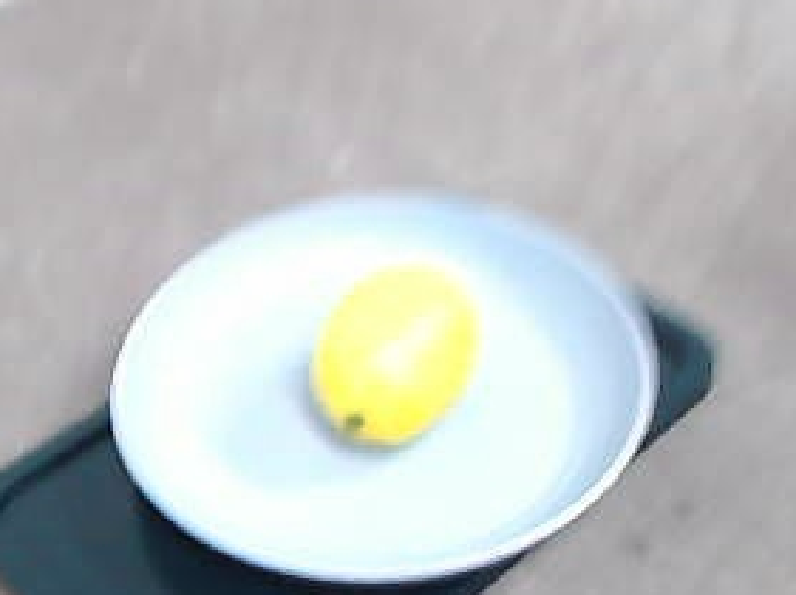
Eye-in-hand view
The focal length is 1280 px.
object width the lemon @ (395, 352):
72 millimetres
